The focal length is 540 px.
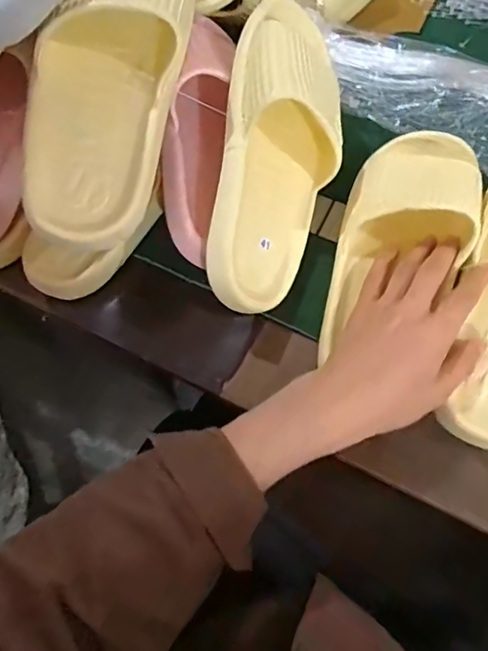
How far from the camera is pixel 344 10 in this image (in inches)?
20.67

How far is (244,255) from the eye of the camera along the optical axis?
393mm

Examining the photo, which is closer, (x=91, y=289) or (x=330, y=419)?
(x=330, y=419)

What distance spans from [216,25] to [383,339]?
367 millimetres

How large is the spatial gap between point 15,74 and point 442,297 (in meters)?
0.37

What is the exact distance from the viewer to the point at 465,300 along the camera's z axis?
0.38 metres

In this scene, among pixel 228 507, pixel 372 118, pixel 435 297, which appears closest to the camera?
pixel 228 507

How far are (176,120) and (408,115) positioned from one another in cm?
22.2

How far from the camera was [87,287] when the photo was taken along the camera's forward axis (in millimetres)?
458

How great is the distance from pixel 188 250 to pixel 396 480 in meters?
0.22

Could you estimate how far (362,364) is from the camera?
354 mm

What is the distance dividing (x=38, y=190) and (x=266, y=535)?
13.29 inches

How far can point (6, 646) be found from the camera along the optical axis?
0.959 ft

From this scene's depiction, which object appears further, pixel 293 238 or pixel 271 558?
pixel 271 558

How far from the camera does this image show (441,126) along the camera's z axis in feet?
1.57

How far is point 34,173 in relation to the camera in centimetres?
35.5

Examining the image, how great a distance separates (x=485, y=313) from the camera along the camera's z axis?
399mm

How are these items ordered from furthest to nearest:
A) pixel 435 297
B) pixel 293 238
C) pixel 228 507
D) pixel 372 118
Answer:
pixel 372 118
pixel 293 238
pixel 435 297
pixel 228 507

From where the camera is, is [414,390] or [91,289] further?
[91,289]

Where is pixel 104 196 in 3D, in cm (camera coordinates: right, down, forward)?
(-9.6, -9.1, 37.3)

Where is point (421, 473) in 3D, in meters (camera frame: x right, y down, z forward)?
(0.121, 0.097, 0.386)

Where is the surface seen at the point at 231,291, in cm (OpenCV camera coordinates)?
(-0.8, -2.6, 39.0)

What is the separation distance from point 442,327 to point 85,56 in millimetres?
313
